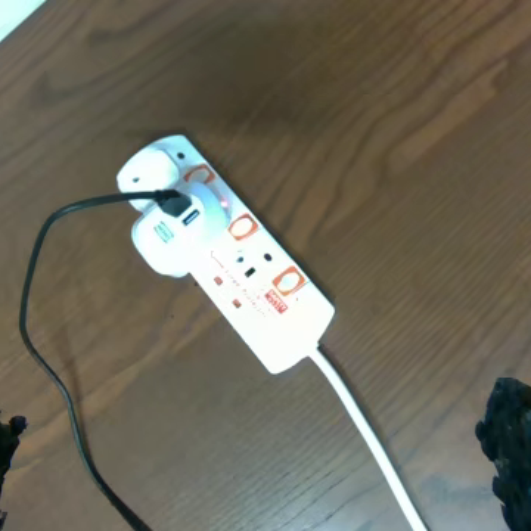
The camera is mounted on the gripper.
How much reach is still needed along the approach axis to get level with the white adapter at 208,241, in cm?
25.1

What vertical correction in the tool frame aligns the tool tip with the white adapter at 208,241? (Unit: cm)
down 5.8

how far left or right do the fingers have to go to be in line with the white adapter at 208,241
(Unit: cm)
left 1.6

